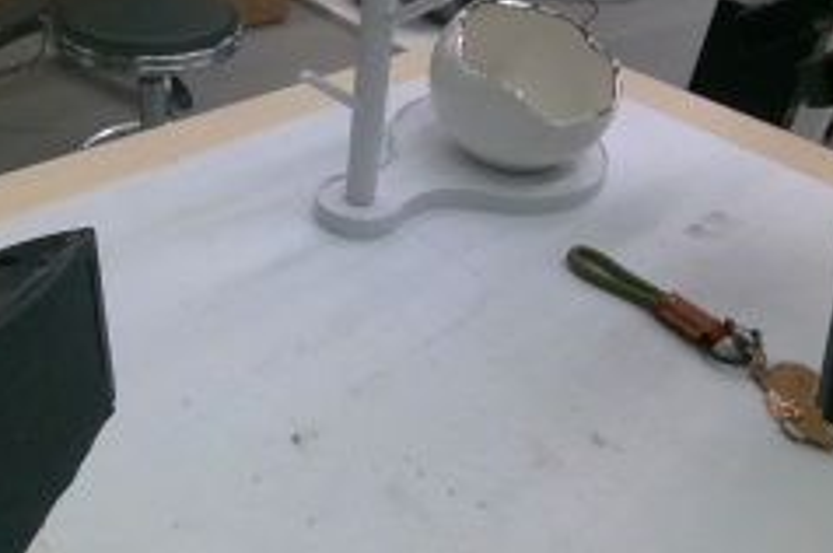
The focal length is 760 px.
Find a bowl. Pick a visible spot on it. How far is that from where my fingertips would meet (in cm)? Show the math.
Where the fingertips would meet: pixel (453, 271), depth ~ 11.4 cm
Bowl: pixel (498, 85), depth ~ 48.9 cm
Ahead = object depth - fingertip depth = 48.9 - 11.4 = 37.5 cm
Right of the fingertips ~ 6.1 cm
Down from the fingertips ~ -9.4 cm
Total distance = sqrt(ahead**2 + right**2 + down**2) = sqrt(37.5**2 + 6.1**2 + (-9.4)**2) = 39.1 cm
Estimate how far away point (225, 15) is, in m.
1.32
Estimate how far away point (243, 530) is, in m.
0.31
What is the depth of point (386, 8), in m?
0.43
